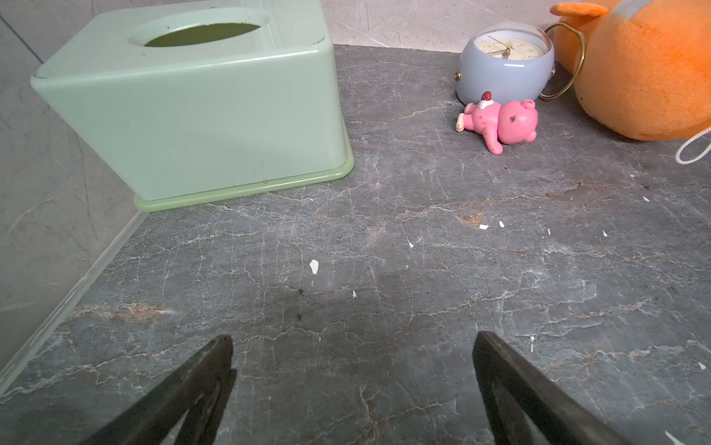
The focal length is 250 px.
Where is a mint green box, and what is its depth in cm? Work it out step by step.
Pixel: (200, 107)
Endpoints: (67, 123), (336, 75)
Size in the image = sqrt((336 - 67)^2 + (123 - 75)^2) = 273 px
Actual size ≈ 17.2 cm
Depth = focal length * actual size / size in the image = 250 * 17.2 / 273 = 15.8 cm
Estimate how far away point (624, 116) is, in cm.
21.0
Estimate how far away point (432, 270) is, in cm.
17.1
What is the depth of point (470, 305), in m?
0.157
